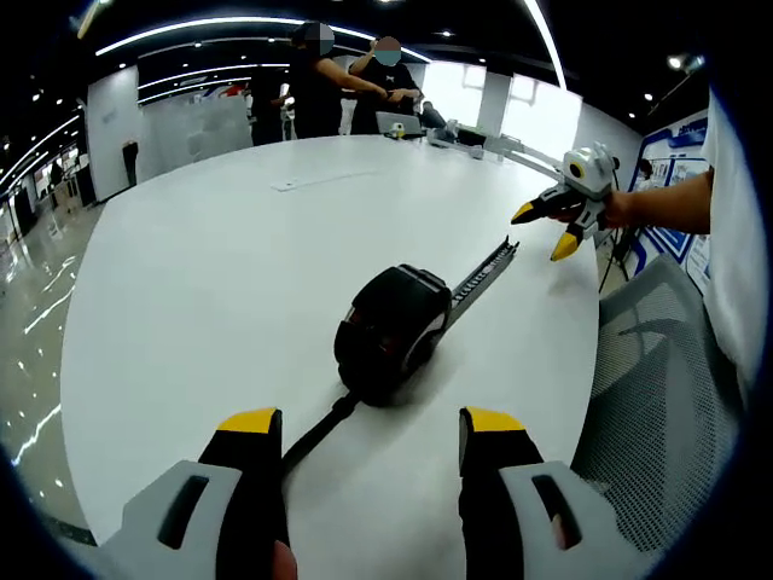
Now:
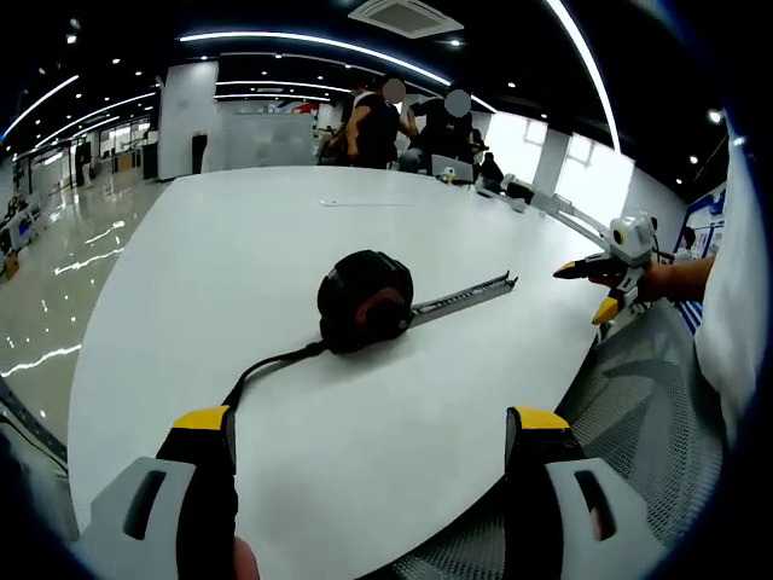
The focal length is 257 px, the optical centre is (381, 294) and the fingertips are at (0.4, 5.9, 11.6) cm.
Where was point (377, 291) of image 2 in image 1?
[423, 330]
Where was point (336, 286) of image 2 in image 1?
[362, 331]
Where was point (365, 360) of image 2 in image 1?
[407, 402]
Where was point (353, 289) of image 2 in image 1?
[388, 333]
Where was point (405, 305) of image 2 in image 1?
[443, 324]
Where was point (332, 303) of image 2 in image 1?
[361, 358]
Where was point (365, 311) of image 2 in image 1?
[408, 356]
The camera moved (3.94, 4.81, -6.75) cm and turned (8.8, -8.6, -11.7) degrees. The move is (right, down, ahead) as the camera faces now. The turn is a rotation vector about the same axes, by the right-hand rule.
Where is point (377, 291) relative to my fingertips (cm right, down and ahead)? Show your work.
In image 1: (423, 330)
Lens distortion: small
Without the rotation = (423, 330) rotated by (-8.8, 8.6, 11.7) degrees = (453, 386)
Disparity in y = 386 − 291 = 95 px
Pixels from centre = 386 − 294 = 92 px
Depth = (focal length × move down − pixels from centre × move ahead) / disparity = (257 × 4.81 − 92 × (-6.75)) / 95 = (1236.17 − (-621)) / 95 = 1857.17 / 95 = 19.5 cm
Right of the camera = (x − centre x) × depth / focal length = (377 − 381) × 19.5 / 257 = -0.3 cm
Down from the camera = (y − centre y) × depth / focal length = (291 − 294) × 19.5 / 257 = -0.2 cm
From the fingertips = (right, down, depth) − fingertips = (-0.3, -0.2, 19.5) − (0.4, 5.9, 11.6) = (-0.7, -6.1, 7.9) cm
Is that point where the fingertips would close? no
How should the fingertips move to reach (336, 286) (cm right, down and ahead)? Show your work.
In image 1: (362, 331)
Lens distortion: small
Without the rotation = (362, 331) rotated by (-8.8, 8.6, 11.7) degrees = (389, 371)
Disparity in y = 371 − 286 = 85 px
Pixels from centre = 371 − 294 = 77 px
Depth = (focal length × move down − pixels from centre × move ahead) / disparity = (257 × 4.81 − 77 × (-6.75)) / 85 = (1236.17 − (-519.75)) / 85 = 1755.92 / 85 = 20.7 cm
Right of the camera = (x − centre x) × depth / focal length = (336 − 381) × 20.7 / 257 = -3.6 cm
Down from the camera = (y − centre y) × depth / focal length = (286 − 294) × 20.7 / 257 = -0.6 cm
From the fingertips = (right, down, depth) − fingertips = (-3.6, -0.6, 20.7) − (0.4, 5.9, 11.6) = (-4.0, -6.5, 9.1) cm
Is that point where the fingertips would close? no
